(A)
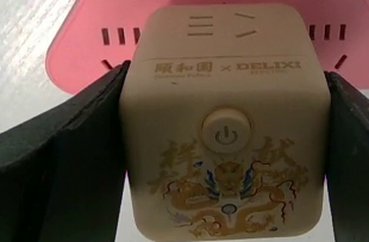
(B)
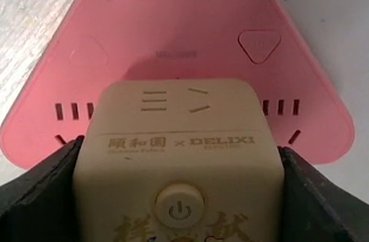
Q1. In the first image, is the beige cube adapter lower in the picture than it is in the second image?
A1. No

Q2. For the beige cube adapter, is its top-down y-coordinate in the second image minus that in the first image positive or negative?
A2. Positive

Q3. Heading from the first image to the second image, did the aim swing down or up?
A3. Up

